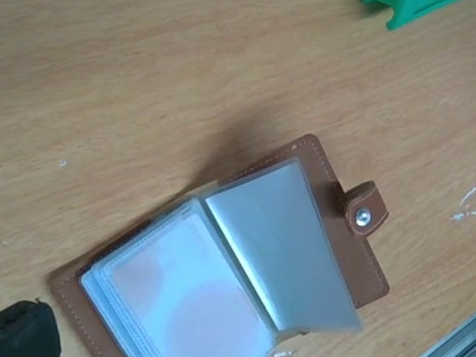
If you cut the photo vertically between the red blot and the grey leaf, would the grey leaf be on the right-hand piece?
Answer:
yes
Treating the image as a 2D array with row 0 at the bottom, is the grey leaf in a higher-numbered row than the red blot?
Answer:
yes
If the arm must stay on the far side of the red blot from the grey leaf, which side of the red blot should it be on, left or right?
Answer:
left
